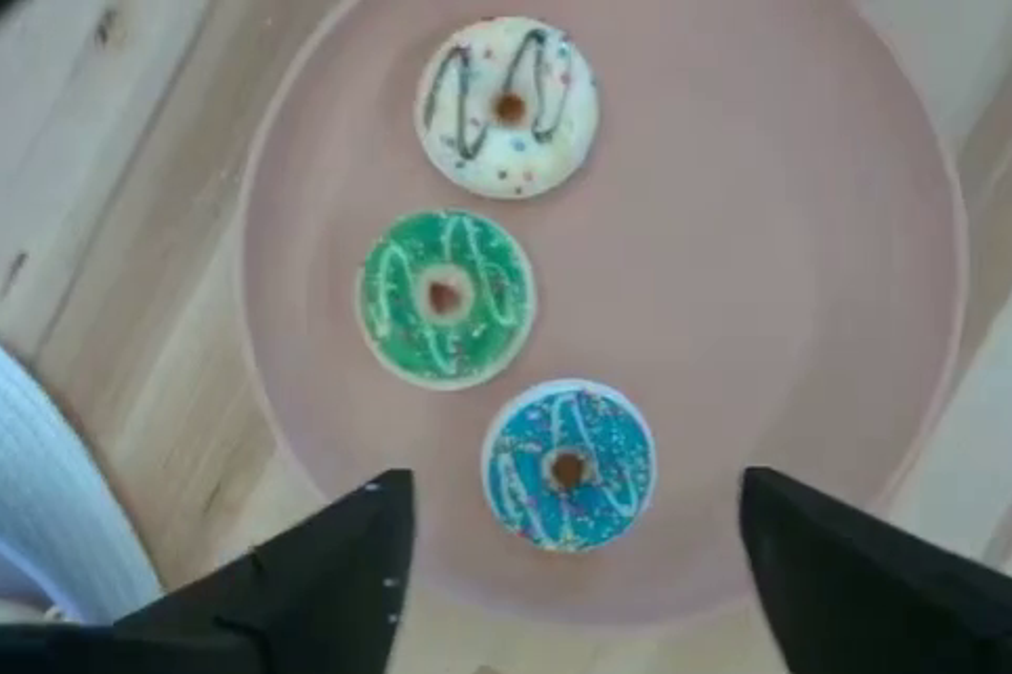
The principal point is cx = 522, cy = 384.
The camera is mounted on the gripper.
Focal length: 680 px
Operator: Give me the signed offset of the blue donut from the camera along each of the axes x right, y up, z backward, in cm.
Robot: 1.3, -1.0, -18.9
